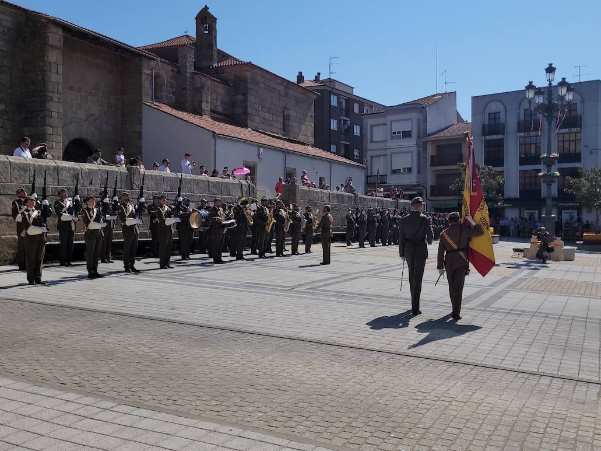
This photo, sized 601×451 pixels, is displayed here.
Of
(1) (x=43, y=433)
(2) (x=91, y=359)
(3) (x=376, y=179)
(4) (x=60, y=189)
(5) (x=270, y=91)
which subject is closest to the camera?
(1) (x=43, y=433)

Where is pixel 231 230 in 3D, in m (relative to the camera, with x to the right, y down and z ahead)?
(-2.16, 0.15, 17.73)

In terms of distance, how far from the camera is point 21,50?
2067 cm

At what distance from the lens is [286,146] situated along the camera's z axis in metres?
32.1

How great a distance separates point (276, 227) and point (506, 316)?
11.1 metres

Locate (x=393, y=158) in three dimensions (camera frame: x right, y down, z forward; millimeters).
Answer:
(9287, -6614, 55286)

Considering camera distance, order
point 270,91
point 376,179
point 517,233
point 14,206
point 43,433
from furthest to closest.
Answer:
point 376,179 > point 517,233 > point 270,91 > point 14,206 > point 43,433

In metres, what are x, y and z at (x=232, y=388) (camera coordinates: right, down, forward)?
(-0.59, 1.41, 4.91)

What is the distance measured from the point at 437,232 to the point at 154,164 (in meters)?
20.7

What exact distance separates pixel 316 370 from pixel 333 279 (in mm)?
7292

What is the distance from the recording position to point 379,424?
4.11 meters

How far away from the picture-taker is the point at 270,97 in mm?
35985

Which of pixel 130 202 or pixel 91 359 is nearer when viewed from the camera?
pixel 91 359

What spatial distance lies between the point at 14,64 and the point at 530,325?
65.0 ft

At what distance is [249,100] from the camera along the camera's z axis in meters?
33.7

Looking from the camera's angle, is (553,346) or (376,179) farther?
(376,179)

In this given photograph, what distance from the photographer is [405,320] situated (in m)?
8.20

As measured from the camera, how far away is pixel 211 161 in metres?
25.3

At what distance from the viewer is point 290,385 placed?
5.01 meters

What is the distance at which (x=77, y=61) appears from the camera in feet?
75.8

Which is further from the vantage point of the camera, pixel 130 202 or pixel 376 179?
pixel 376 179

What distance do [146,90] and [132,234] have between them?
1503cm

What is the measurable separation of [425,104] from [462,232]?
46.9 m
